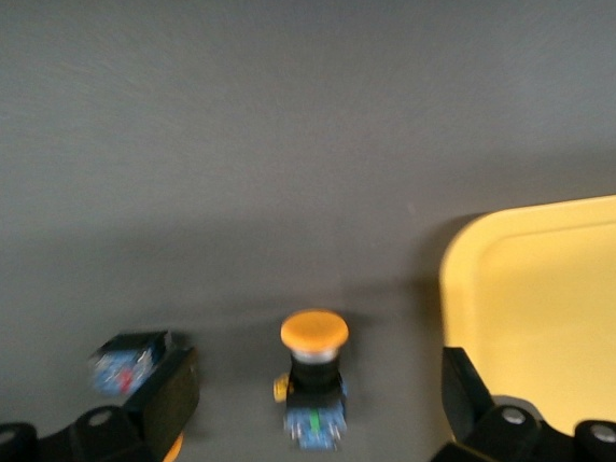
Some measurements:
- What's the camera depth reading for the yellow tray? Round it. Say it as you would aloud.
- Ten inches.
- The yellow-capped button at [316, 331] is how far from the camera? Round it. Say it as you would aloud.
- Nine inches.
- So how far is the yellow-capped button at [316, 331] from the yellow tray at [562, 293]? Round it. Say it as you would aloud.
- Six inches.
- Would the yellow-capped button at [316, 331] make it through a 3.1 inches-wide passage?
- Yes.
